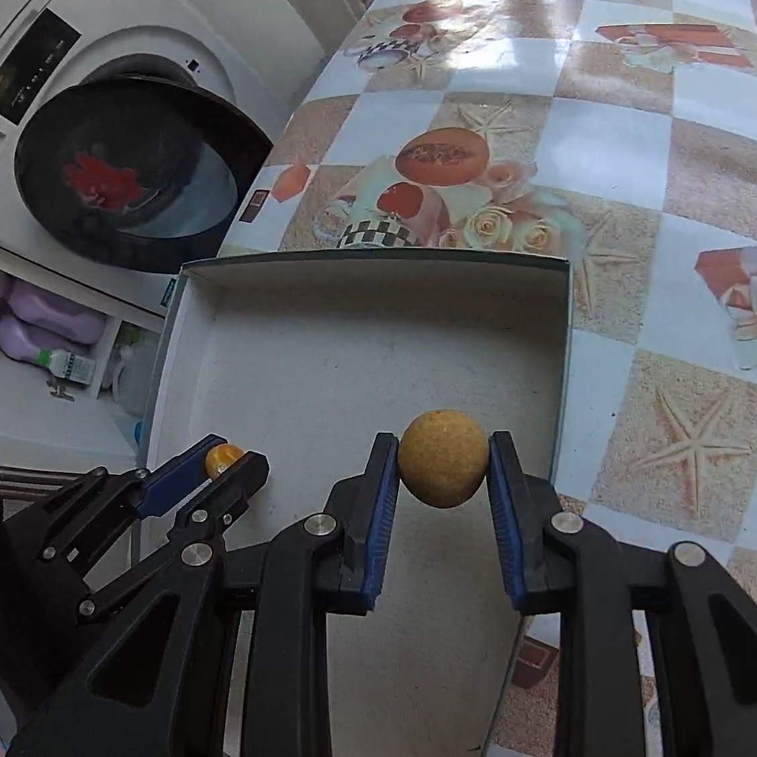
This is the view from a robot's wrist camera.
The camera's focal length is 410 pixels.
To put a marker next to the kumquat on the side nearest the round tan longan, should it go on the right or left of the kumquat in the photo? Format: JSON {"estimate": "right"}
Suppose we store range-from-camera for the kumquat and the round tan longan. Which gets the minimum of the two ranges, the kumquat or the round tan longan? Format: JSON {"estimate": "the round tan longan"}
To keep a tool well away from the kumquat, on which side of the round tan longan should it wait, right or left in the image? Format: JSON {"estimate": "right"}
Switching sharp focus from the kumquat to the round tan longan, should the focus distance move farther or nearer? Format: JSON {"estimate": "nearer"}
